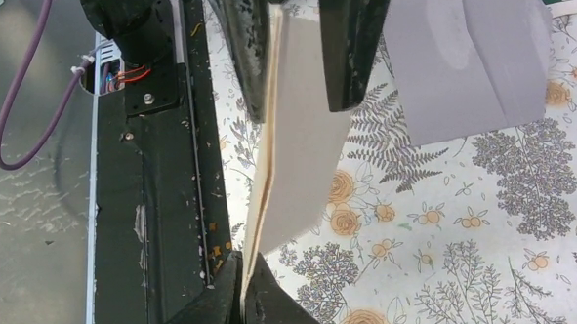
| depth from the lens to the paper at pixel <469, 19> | 17.4 inches. |
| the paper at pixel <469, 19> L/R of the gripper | Right. |
